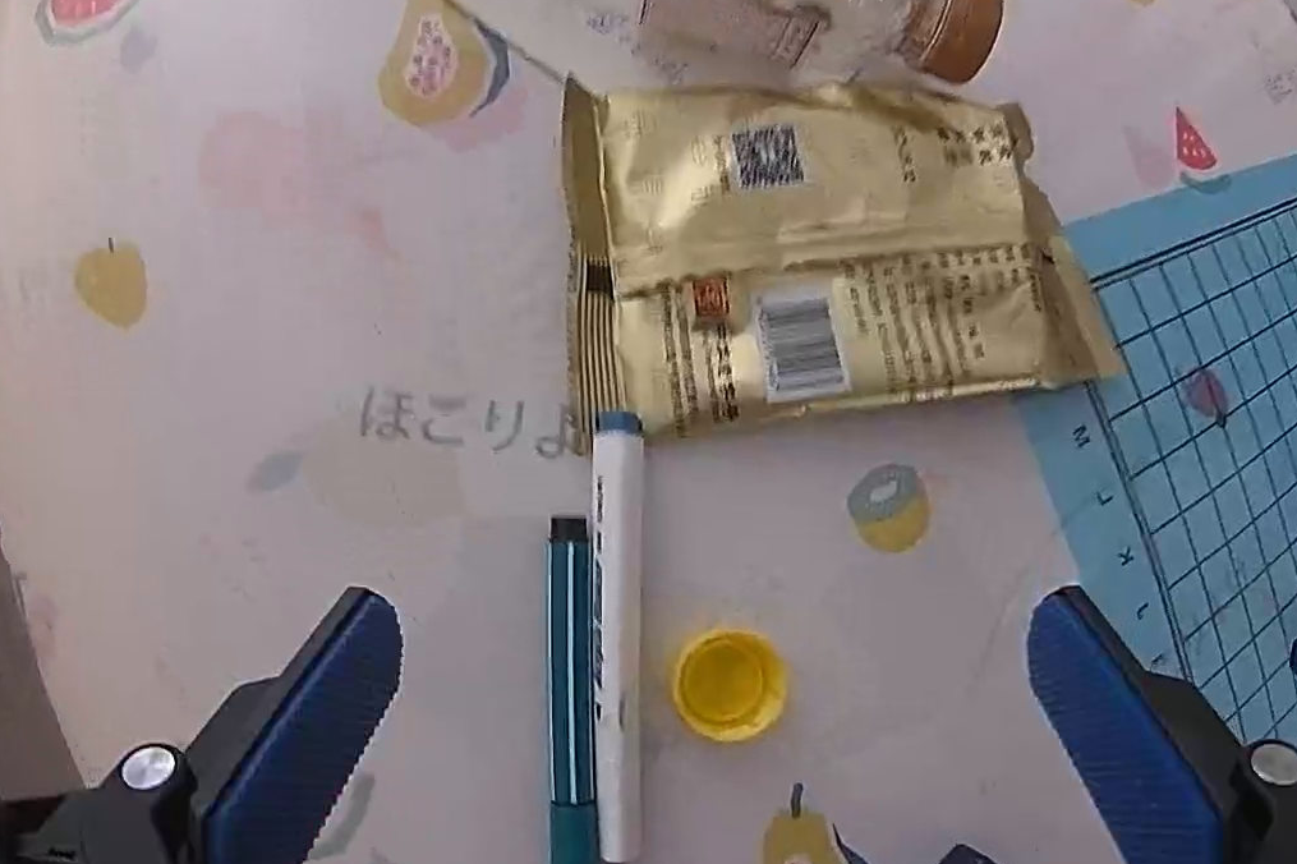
In this image, would the yellow bottle cap @ <732, 681> be right or left of the brown cap @ <957, 24>? -> left
width of the yellow bottle cap @ <732, 681> less than 0.02m? Write 1 for yes and 0 for no. -> 0
With the brown cap @ <957, 24> as the reference, is the yellow bottle cap @ <732, 681> down or up on screen? -> down
On the screen, to get to the gold snack wrapper, which vertical direction does the brown cap @ <957, 24> need to take? -> down
